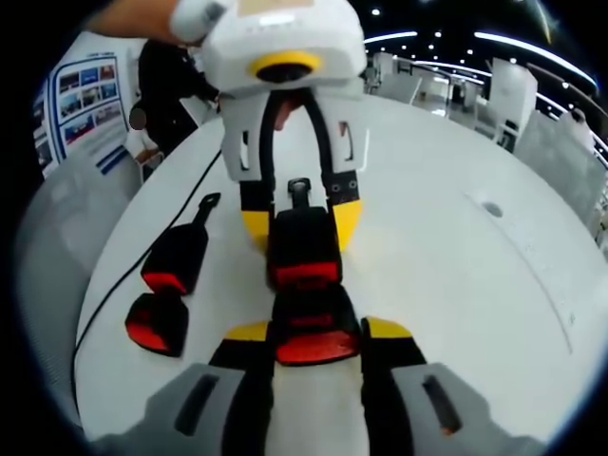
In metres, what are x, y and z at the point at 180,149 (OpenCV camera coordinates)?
(-0.394, -0.248, 0.474)

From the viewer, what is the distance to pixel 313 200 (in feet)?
0.74

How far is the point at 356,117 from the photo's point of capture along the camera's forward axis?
107 mm

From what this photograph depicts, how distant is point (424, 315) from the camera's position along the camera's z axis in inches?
4.77

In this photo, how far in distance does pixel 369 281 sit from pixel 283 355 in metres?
0.09

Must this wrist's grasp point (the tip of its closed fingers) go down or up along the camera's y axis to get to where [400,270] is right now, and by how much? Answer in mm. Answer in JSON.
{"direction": "up", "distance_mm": 30}

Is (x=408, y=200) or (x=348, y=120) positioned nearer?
(x=348, y=120)

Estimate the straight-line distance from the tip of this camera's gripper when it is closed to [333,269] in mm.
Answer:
39

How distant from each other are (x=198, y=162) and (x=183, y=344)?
0.37m

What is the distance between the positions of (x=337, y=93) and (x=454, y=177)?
285 mm

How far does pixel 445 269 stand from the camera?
0.484 feet

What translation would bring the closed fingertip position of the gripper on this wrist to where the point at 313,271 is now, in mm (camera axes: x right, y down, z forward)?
(-2, -36, 3)

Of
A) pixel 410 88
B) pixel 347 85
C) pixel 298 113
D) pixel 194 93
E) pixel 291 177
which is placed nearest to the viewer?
pixel 347 85

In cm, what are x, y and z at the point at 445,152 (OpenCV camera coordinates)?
(29.8, -17.7, 34.9)

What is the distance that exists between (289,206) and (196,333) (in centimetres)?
15.9

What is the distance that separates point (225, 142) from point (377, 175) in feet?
0.70

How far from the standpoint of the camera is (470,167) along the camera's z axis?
30.1cm

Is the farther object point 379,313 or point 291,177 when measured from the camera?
point 291,177

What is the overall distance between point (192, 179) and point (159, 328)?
0.933ft

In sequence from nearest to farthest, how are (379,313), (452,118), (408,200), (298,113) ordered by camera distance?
1. (379,313)
2. (408,200)
3. (298,113)
4. (452,118)

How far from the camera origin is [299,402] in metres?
0.09

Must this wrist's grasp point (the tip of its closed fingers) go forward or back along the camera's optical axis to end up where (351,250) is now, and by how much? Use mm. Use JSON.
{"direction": "forward", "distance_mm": 45}

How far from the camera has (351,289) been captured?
144mm

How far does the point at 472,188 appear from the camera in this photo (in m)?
0.24

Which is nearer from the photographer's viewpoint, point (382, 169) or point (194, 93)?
point (382, 169)

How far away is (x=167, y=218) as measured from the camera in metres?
0.22

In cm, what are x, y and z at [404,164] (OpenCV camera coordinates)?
(15.2, -11.0, 29.1)
